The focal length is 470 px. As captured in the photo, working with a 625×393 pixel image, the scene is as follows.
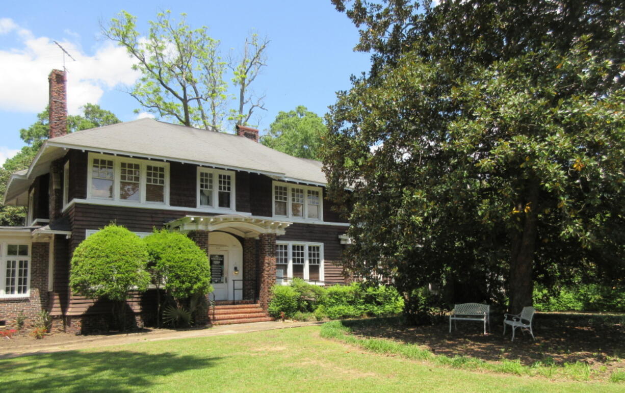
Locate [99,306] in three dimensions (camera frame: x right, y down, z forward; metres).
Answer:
(-7.01, 3.63, 15.37)

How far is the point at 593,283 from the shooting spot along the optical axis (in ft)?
53.1

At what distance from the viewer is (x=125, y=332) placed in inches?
579

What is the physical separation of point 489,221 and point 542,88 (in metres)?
2.91

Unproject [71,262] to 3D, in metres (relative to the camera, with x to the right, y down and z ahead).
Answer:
(-7.45, 2.03, 14.40)

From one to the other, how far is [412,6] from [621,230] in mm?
8367

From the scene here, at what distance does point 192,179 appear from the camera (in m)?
17.9

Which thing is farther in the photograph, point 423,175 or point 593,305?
point 593,305

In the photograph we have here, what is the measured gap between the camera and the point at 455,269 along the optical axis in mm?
14344

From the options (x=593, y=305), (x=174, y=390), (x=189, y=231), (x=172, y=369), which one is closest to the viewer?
(x=174, y=390)

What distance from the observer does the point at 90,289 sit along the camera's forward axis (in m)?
14.1

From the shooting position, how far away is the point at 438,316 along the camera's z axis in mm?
14797

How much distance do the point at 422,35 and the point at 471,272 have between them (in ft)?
24.2

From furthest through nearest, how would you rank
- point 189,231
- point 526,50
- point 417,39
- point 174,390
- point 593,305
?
point 593,305, point 189,231, point 417,39, point 526,50, point 174,390

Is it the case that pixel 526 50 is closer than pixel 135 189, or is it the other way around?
pixel 526 50

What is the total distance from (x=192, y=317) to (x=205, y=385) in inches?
337

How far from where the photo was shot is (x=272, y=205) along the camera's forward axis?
67.0ft

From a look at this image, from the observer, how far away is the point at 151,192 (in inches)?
669

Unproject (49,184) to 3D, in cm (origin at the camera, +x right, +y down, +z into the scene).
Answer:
(-1058, -49, 1880)

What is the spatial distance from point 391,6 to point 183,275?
1043cm

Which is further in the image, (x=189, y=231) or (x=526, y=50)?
(x=189, y=231)

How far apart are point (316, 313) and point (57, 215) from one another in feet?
34.3

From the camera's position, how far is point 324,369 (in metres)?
8.55
